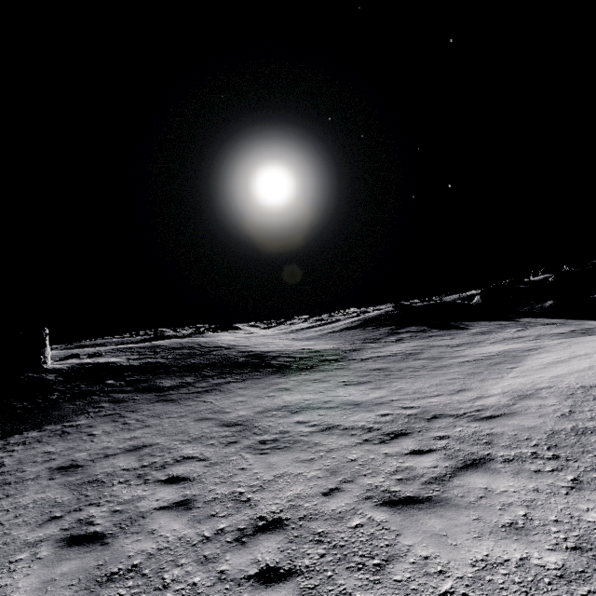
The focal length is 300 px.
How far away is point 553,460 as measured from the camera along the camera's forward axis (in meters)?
5.37

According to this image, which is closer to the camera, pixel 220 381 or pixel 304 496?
pixel 304 496

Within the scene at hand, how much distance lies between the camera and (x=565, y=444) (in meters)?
5.74

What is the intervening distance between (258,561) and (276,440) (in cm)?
437

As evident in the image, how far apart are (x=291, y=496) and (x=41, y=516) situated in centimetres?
543

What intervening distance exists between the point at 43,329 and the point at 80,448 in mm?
16142

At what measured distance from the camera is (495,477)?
5223mm

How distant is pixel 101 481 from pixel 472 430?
9278mm

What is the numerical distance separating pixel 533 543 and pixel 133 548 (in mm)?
5936

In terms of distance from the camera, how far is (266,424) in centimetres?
1004

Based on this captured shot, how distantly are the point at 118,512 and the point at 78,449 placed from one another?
5221mm

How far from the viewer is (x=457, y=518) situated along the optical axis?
4.41 m

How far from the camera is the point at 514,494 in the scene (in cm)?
469

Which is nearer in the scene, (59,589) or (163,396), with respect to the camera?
(59,589)

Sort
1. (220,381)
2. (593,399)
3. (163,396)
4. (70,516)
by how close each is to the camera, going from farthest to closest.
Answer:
(220,381), (163,396), (593,399), (70,516)

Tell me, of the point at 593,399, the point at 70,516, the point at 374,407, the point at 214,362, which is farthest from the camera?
the point at 214,362

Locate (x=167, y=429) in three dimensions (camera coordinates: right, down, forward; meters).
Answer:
(-4.69, 4.73, 10.69)

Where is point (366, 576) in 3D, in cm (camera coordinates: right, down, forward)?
(85, 347, 371)

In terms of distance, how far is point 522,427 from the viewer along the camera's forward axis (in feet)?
21.9

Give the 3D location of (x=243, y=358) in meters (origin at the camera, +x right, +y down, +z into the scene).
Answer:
(-3.93, 4.40, 21.50)

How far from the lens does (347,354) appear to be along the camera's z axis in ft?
69.1

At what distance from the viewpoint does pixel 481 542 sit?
12.7 feet

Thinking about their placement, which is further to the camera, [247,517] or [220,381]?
[220,381]
